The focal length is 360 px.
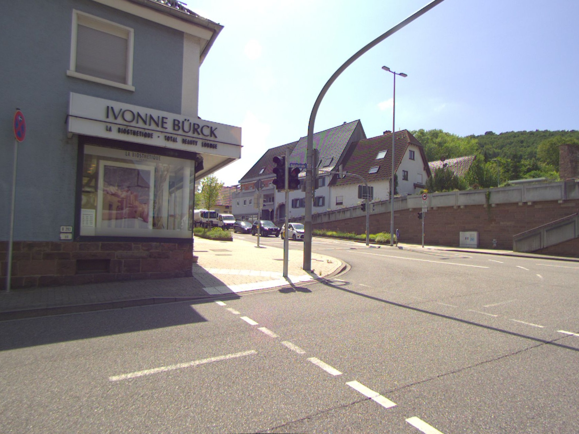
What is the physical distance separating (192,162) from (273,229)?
26.9 metres

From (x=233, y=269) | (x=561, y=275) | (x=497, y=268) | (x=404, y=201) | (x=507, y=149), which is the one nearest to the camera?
(x=233, y=269)

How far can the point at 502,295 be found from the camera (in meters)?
7.80

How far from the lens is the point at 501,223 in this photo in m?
29.7

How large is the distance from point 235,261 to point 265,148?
2512 inches

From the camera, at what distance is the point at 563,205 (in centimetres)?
2635

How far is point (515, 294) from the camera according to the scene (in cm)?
791

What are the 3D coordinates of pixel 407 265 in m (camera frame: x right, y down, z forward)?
(4.23, 1.69, 13.16)

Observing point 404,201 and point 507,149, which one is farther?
point 507,149

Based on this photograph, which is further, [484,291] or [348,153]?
[348,153]

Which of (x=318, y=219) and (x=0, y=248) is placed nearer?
(x=0, y=248)

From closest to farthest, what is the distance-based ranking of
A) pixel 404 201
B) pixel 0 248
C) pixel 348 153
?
1. pixel 0 248
2. pixel 404 201
3. pixel 348 153

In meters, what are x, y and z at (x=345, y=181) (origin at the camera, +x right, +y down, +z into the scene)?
(7.51, -4.71, 49.19)

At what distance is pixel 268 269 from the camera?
10.5m

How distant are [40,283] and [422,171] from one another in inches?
1898

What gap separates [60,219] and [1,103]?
8.14ft

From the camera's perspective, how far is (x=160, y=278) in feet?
27.6

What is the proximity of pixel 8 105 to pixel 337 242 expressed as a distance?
21.6 metres

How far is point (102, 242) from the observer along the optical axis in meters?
7.86

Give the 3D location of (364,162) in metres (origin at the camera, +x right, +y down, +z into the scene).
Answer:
(9.91, -6.97, 48.35)

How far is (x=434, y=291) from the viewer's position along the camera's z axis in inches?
318

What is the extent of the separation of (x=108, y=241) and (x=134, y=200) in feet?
4.35

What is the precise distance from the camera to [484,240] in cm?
3065
